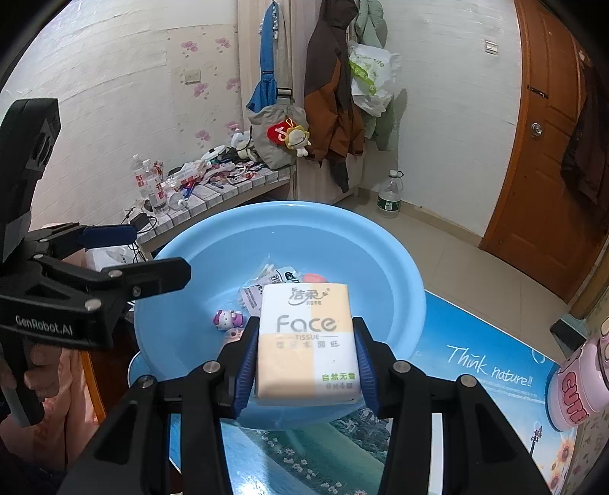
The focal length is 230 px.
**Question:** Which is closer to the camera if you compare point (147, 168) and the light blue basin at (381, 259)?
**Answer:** Closer: the light blue basin at (381, 259)

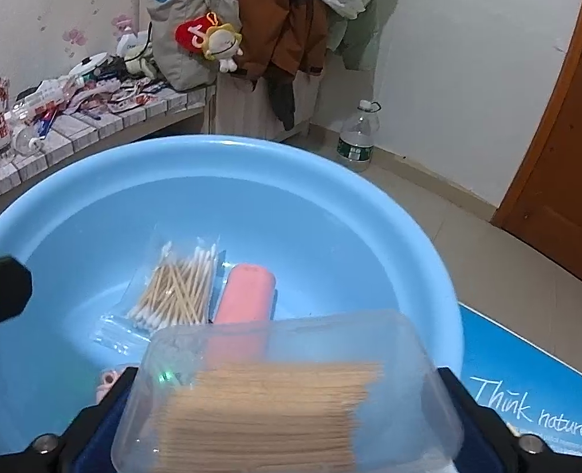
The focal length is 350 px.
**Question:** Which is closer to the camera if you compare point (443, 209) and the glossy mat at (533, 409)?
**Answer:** Closer: the glossy mat at (533, 409)

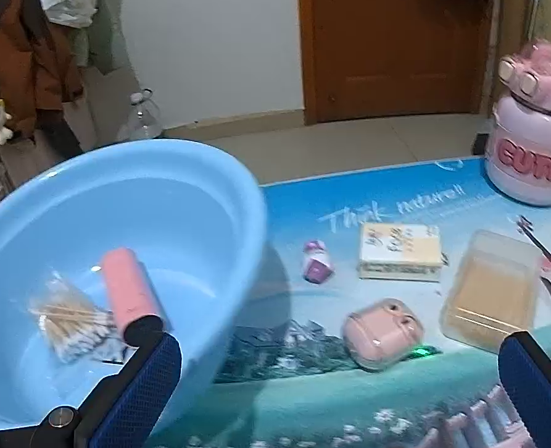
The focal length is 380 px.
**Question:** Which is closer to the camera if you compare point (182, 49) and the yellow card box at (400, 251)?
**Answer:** Closer: the yellow card box at (400, 251)

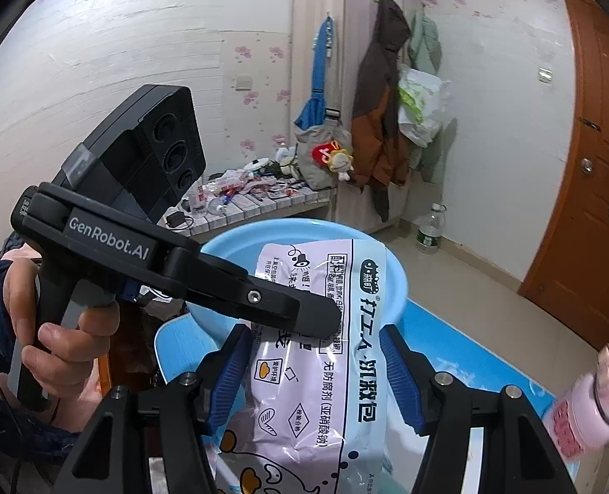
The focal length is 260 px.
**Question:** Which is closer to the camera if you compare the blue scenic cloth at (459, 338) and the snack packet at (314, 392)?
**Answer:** Closer: the snack packet

